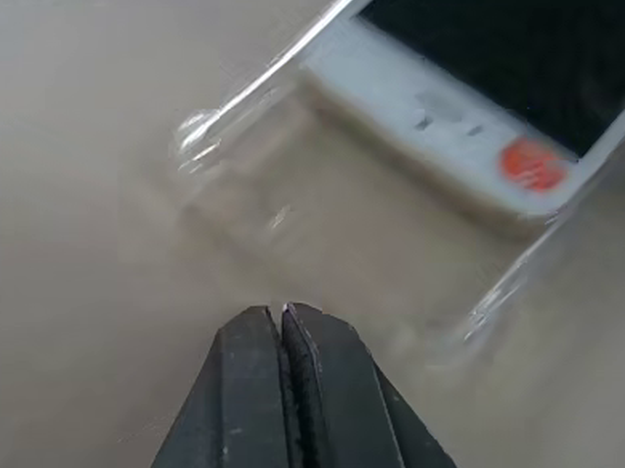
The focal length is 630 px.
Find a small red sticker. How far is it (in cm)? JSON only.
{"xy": [531, 164], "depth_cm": 10.6}
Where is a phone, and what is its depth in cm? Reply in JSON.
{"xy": [513, 47], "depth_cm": 11.5}
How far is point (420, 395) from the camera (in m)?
0.094
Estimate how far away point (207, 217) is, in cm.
10.8
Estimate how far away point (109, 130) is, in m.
0.114
